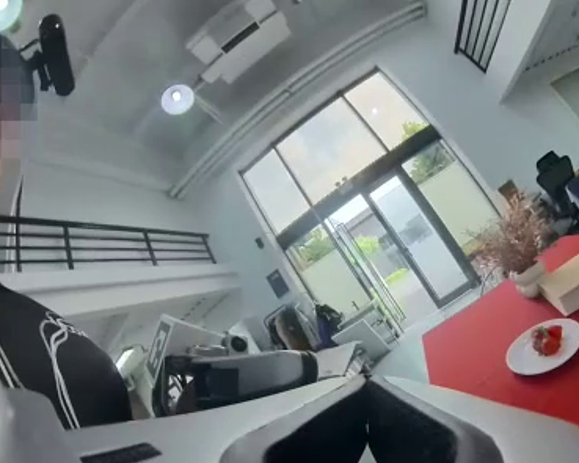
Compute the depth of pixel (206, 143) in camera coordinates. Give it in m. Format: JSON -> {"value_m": 4.970}
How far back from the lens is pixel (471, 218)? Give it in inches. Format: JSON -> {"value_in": 116.6}
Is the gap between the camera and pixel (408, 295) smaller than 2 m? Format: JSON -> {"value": false}
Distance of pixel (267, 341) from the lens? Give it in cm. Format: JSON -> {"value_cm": 391.2}
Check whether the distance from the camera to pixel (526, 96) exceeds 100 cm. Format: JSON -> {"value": true}
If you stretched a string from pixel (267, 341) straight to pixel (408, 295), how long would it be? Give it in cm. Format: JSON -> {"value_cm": 251.9}
